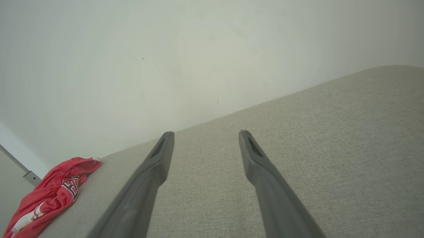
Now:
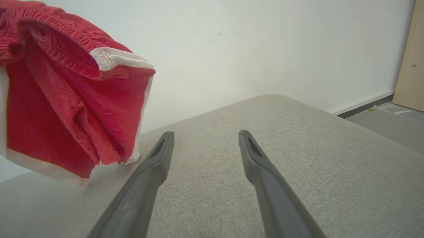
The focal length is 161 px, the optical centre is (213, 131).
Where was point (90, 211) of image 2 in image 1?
[202, 189]
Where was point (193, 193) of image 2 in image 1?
[323, 186]
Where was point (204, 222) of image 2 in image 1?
[350, 224]
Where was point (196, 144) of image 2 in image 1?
[305, 128]
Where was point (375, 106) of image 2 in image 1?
out of view
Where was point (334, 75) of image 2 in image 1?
out of view
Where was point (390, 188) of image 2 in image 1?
out of view
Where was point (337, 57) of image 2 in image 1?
out of view
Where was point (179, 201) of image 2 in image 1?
[305, 193]
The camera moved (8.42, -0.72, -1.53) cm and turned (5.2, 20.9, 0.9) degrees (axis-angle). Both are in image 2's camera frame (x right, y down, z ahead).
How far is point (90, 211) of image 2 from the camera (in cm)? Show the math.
Same point in image 1: (202, 189)
Lens distortion: too large to triangulate
Estimated depth: about 23.6 cm
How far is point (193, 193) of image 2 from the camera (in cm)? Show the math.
Same point in image 1: (323, 186)
Lens distortion: small
Corrected for the turn = (323, 186) rotated by (-5.2, -20.9, -0.9) degrees = (254, 192)
Disparity in x = 254 - 193 = 61 px
Pixels from centre = 254 - 213 = 41 px
Depth = (focal length * move right - pixels from centre * move ahead) / disparity = (161 * 8.42 - 41 * (-1.53)) / 61 = (1355.62 - (-62.73)) / 61 = 1418.35 / 61 = 23.3 cm
